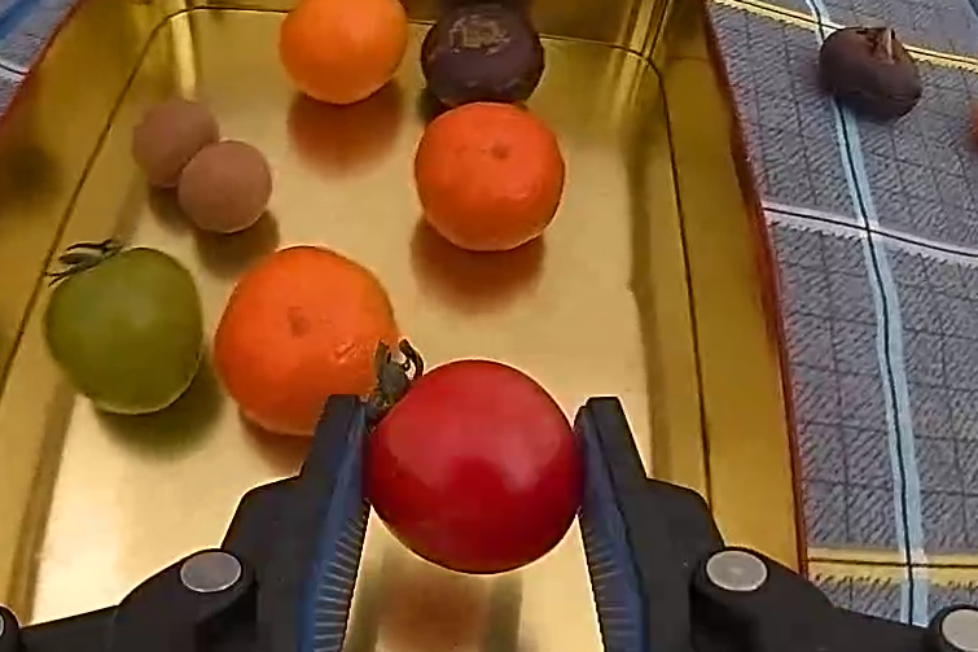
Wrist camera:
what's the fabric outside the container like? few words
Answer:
grey-blue checked cloth
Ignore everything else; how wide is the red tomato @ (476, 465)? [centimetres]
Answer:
3 centimetres wide.
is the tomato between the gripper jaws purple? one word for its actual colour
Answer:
Red
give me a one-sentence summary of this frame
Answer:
A black two-jaw gripper holds a round red tomato over a shiny gold tray with orange, green, brown and dark round items in it, and a checked cloth is visible to the side.
